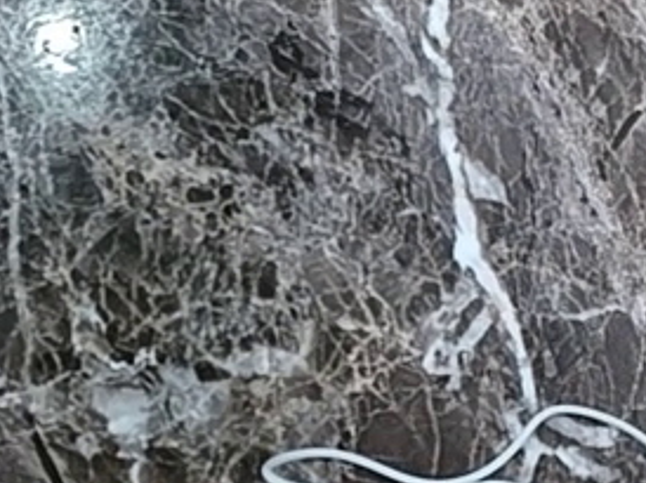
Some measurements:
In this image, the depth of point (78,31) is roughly 17 centimeters.
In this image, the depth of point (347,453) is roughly 16 centimeters.
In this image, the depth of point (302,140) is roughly 18 centimeters.
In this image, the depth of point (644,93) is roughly 21 centimeters.
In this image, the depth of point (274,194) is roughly 17 centimeters.
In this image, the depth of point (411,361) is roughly 17 centimeters.
